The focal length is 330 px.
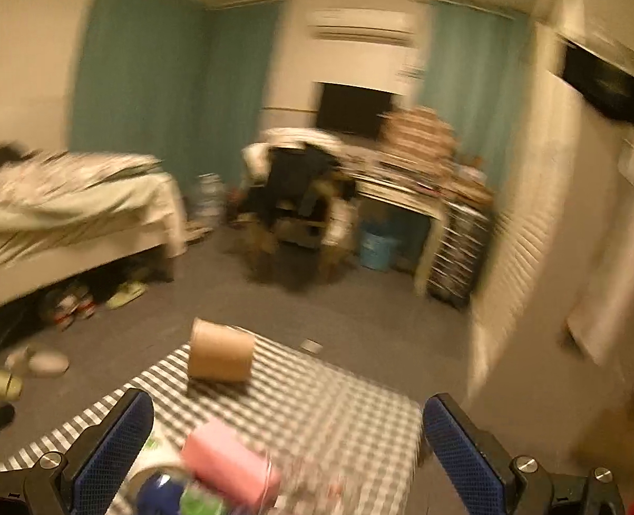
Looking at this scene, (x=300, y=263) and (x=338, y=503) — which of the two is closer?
(x=338, y=503)

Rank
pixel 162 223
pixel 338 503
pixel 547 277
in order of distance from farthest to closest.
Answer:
pixel 162 223 > pixel 547 277 > pixel 338 503

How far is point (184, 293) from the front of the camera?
5.398 feet

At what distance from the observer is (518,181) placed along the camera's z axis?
5.716 feet

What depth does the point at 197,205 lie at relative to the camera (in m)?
2.71

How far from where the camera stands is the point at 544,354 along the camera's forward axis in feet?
3.06

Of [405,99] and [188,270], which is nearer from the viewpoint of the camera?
[188,270]

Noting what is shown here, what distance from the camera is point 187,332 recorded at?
1.33m

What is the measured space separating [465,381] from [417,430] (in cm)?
118.1

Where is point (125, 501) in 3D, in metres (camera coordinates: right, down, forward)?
(-0.191, 0.242, 0.215)

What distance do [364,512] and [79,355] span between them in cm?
123.9

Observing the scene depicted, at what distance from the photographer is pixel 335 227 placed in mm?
1934

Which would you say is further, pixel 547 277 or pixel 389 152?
pixel 389 152

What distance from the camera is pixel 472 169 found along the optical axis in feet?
7.29

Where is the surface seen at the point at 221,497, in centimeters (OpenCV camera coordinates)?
(-8.0, 20.8, 21.7)

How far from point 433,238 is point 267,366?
6.185 feet

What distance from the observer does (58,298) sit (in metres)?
1.11

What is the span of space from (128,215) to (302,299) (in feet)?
3.43

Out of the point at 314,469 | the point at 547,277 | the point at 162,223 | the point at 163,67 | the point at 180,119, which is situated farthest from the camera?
the point at 180,119

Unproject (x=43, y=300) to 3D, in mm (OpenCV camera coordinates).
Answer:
(-1244, 152, 1088)

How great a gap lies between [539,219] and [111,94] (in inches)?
127.75

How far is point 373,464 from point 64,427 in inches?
15.68

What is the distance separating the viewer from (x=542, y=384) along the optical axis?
94.5cm
